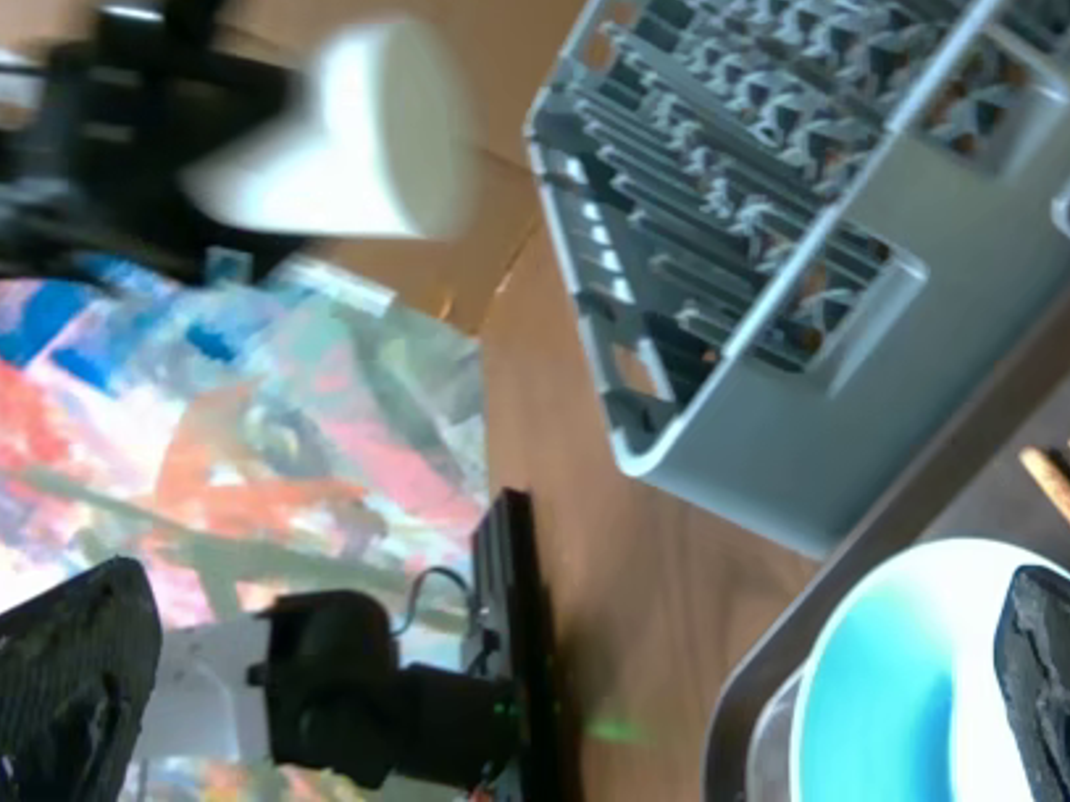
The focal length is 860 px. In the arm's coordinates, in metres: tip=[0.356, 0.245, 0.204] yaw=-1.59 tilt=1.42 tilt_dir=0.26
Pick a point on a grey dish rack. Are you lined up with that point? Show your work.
Grey dish rack: at (903, 48)
Going straight down, the gripper lands: right of the image
Gap right in the image ≈ -0.005 m
Gap up in the image ≈ 0.367 m
Image right, in the arm's axes = (cos(yaw), sin(yaw)) = (cos(-1.59), sin(-1.59)) = (-0.019, -1.000)
Image up, in the arm's axes = (-sin(yaw), cos(yaw)) = (1.000, -0.019)
Move = gap right × image right + gap up × image up = -0.005 × (-0.019, -1.000) + 0.367 × (1.000, -0.019) = (0.367, -0.002) m
Target = tip + move = (0.356, 0.245) + (0.367, -0.002) = (0.723, 0.243) m
Length of the move = √(0.367² + (-0.002)²) = 0.367 m
Lined up (within 0.02 m)? 0.367 ≥ 0.02, so no
